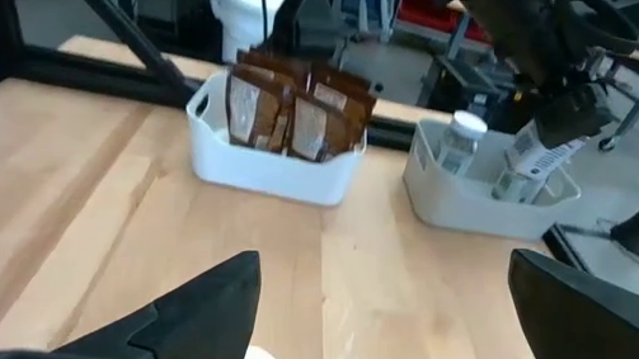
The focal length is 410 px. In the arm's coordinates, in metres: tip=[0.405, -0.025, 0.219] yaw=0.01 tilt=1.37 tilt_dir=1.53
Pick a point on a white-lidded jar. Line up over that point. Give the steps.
White-lidded jar: at (466, 130)
Spot straight below the gripper: below the picture
Offset right in the picture ≈ 0.162 m
Offset up in the picture ≈ 0.376 m
Picture right, in the arm's axes = (cos(yaw), sin(yaw)) = (cos(0.01), sin(0.01)) = (1.000, 0.010)
Picture up, in the arm's axes = (-sin(yaw), cos(yaw)) = (-0.010, 1.000)
Move = offset right × picture right + offset up × picture up = 0.162 × (1.000, 0.010) + 0.376 × (-0.010, 1.000) = (0.158, 0.378) m
New position = tip + move = (0.405, -0.025) + (0.158, 0.378) = (0.563, 0.353) m
Distance to move = √(0.158² + 0.378²) = 0.410 m
Already lined up (within 0.02 m)? 0.410 ≥ 0.02, so no
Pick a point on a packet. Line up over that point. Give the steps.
Packet: at (320, 131)
Spot straight below the gripper: below the picture
Offset right in the picture ≈ -0.011 m
Offset up in the picture ≈ 0.334 m
Picture right, in the arm's axes = (cos(yaw), sin(yaw)) = (cos(0.01), sin(0.01)) = (1.000, 0.010)
Picture up, in the arm's axes = (-sin(yaw), cos(yaw)) = (-0.010, 1.000)
Move = offset right × picture right + offset up × picture up = -0.011 × (1.000, 0.010) + 0.334 × (-0.010, 1.000) = (-0.014, 0.334) m
New position = tip + move = (0.405, -0.025) + (-0.014, 0.334) = (0.391, 0.309) m
Distance to move = √((-0.014)² + 0.334²) = 0.334 m
Already lined up (within 0.02 m)? 0.334 ≥ 0.02, so no
